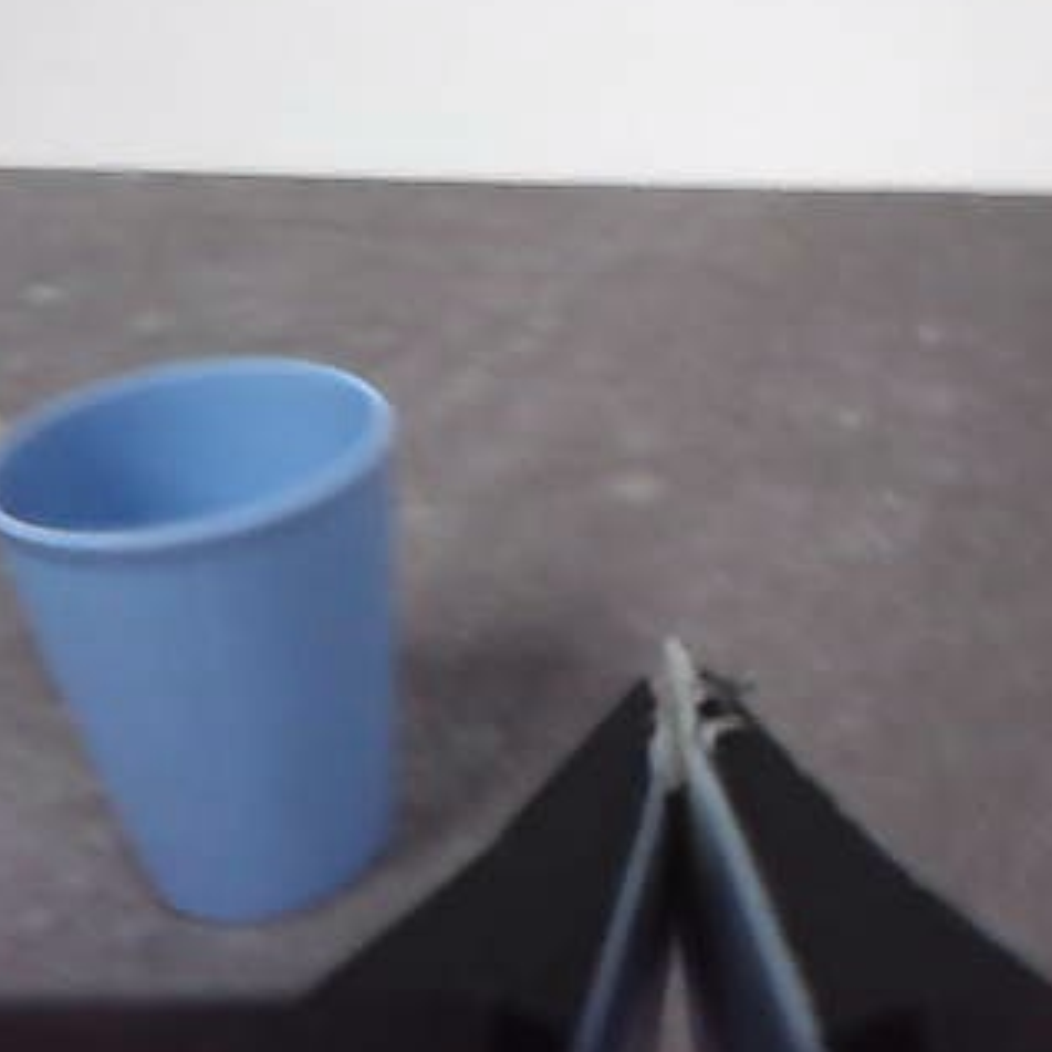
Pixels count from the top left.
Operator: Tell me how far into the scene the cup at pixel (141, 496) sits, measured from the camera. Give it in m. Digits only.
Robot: 0.343
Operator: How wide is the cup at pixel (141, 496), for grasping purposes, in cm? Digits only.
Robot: 7.0
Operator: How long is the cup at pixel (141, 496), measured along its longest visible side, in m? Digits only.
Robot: 0.122
